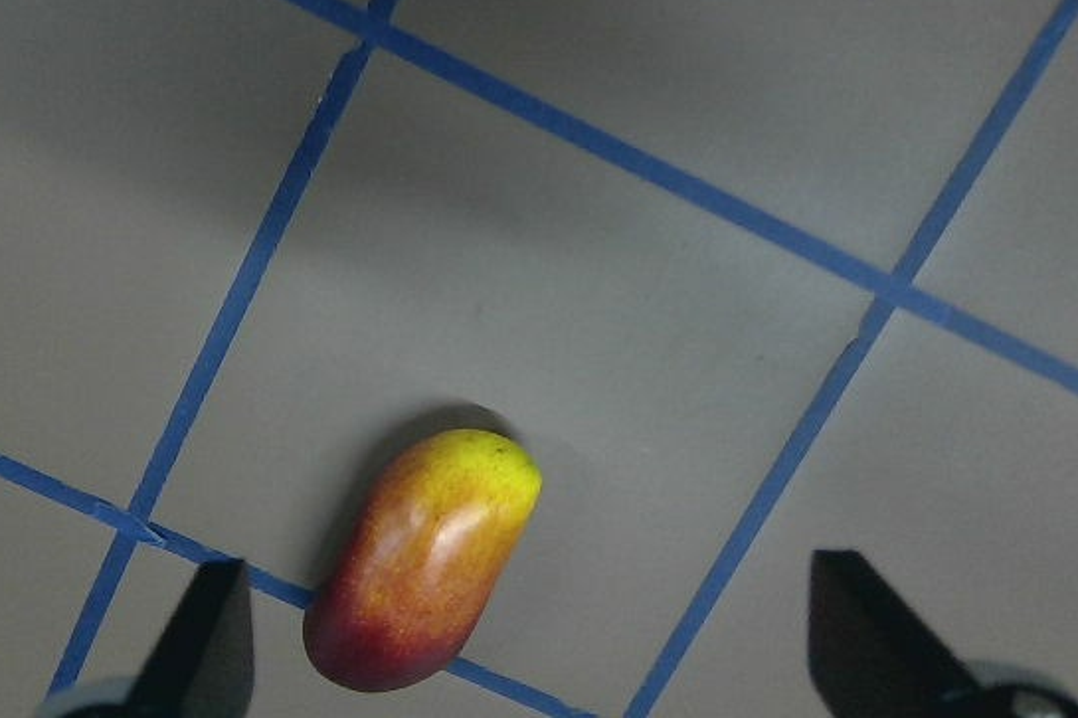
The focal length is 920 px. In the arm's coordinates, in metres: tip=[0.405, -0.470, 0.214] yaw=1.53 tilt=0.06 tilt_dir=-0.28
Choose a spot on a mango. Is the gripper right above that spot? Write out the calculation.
Mango: pixel (396, 610)
Going straight down, the gripper lands at: (494, 294)
Error right in the picture ≈ -0.040 m
Error up in the picture ≈ -0.109 m
Picture right, in the arm's axes = (cos(yaw), sin(yaw)) = (cos(1.53), sin(1.53)) = (0.041, 0.999)
Picture up, in the arm's axes = (-sin(yaw), cos(yaw)) = (-0.999, 0.041)
Move = error right × picture right + error up × picture up = -0.040 × (0.041, 0.999) + (-0.109) × (-0.999, 0.041) = (0.107, -0.044) m
New position = tip + move = (0.405, -0.470) + (0.107, -0.044) = (0.512, -0.514) m
Length of the move = √(0.107² + (-0.044)²) = 0.116 m
Lined up (within 0.02 m)? 0.116 ≥ 0.02, so no
